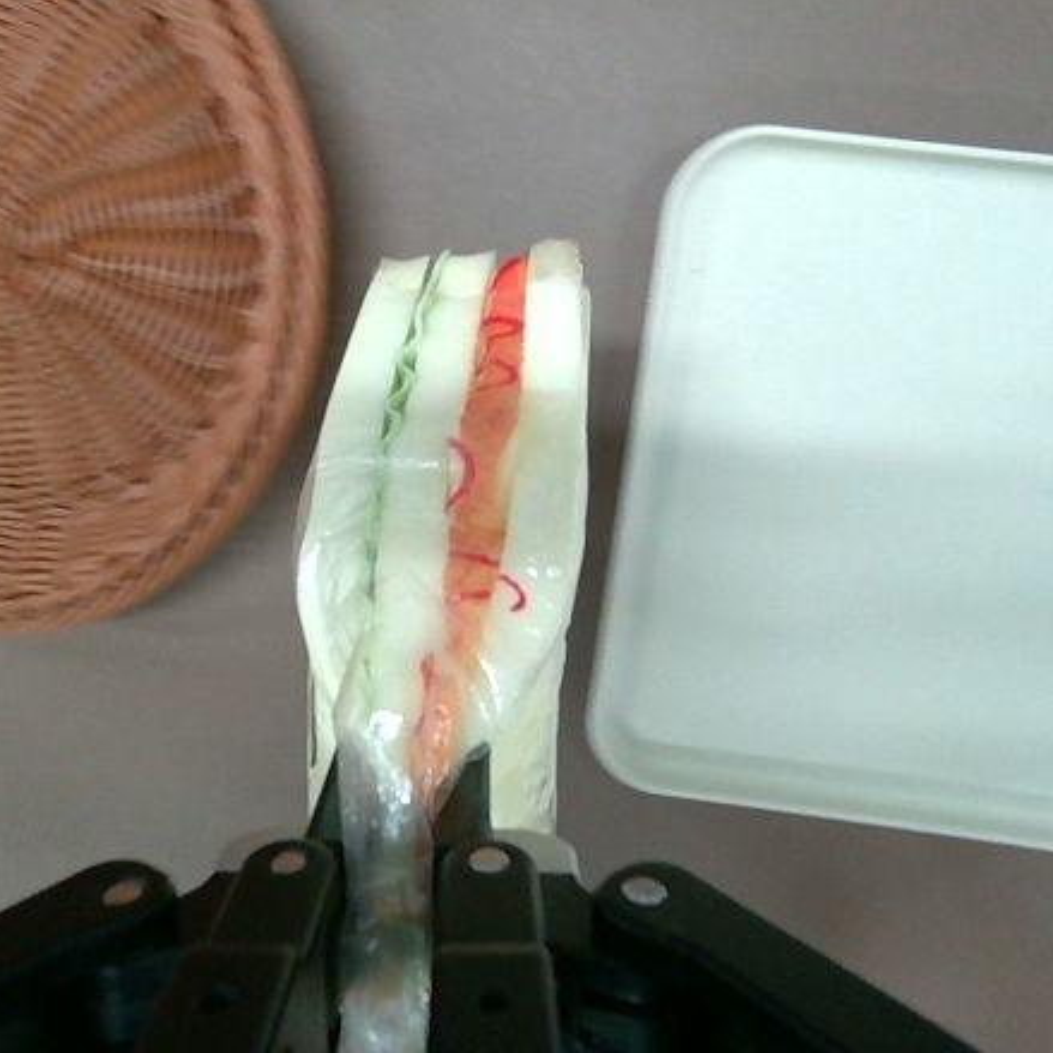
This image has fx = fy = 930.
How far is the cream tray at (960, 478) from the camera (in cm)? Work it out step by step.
Real size ≈ 27.1 cm
Opposite edges: (912, 829), (982, 149)
Apparent size = sqrt((982 - 912)^2 + (829 - 149)^2) = 684 px
Distance = focal length * real size / apparent size = 930 * 27.1 / 684 = 36.8 cm
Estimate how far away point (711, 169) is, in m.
0.34
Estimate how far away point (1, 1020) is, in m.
0.09
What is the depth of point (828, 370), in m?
0.35
